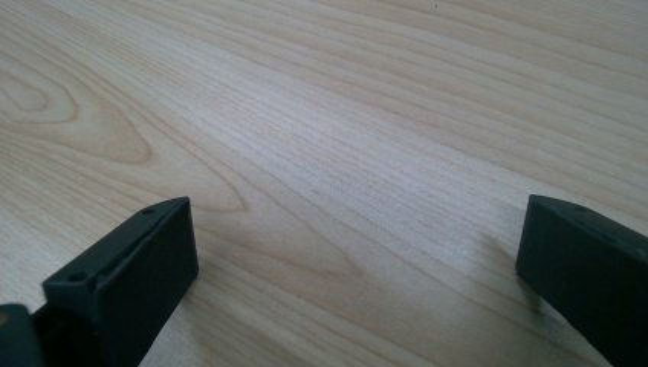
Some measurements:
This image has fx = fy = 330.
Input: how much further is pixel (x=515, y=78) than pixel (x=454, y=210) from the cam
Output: Roughly 0.024 m farther from the camera.
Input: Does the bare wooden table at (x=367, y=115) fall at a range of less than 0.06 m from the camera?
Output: no
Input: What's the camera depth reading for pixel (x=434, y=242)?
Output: Roughly 0.099 m.
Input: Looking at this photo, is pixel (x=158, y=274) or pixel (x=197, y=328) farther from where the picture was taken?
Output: Pixel (x=197, y=328) lies farther out.
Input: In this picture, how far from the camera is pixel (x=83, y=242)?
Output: That's 0.100 m.
